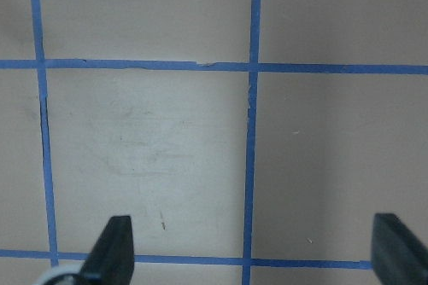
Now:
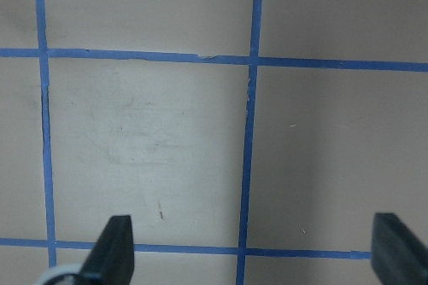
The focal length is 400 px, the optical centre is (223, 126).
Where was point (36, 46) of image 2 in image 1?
[33, 57]
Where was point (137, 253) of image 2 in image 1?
[139, 262]
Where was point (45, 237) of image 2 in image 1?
[47, 249]
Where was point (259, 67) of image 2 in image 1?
[259, 74]
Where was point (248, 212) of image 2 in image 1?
[251, 221]
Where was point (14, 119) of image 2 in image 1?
[14, 130]
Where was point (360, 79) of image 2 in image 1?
[364, 84]
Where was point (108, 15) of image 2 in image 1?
[105, 24]
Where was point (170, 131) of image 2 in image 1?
[170, 141]
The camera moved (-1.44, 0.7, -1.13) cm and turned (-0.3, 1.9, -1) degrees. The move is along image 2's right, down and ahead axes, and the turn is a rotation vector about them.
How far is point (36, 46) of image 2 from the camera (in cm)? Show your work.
Same point in image 1: (33, 57)
Lens distortion: small
With the camera's turn undone = (33, 57) rotated by (0.3, -1.9, 1) degrees = (18, 50)
Parallax in x = 18 − 36 = -18 px
Pixels from centre = 18 − 223 = -205 px
Depth = (focal length × move right − pixels from centre × move ahead) / parallax = (400 × (-1.44) − (-205) × (-1.13)) / (-18) = (-576 − 231.65) / (-18) = -807.65 / (-18) = 44.9 cm
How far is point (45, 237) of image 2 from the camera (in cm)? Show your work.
Same point in image 1: (47, 249)
Lens distortion: small
With the camera's turn undone = (47, 249) rotated by (0.3, -1.9, 1) degrees = (29, 245)
Parallax in x = 29 − 45 = -16 px
Pixels from centre = 29 − 223 = -194 px
Depth = (focal length × move right − pixels from centre × move ahead) / parallax = (400 × (-1.44) − (-194) × (-1.13)) / (-16) = (-576 − 219.22) / (-16) = -795.22 / (-16) = 49.7 cm
